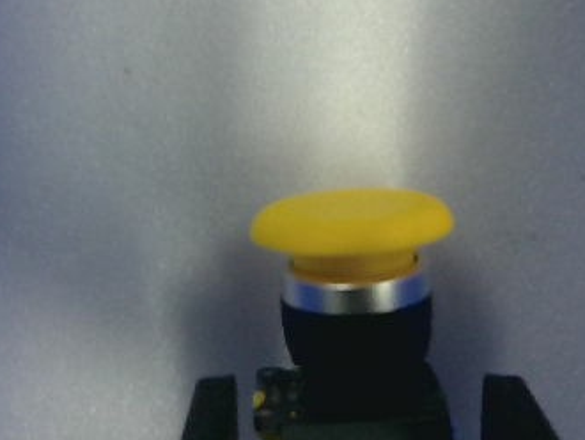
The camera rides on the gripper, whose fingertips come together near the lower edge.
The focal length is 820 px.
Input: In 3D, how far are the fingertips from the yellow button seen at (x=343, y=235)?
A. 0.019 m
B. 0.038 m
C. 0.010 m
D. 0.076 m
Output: B.
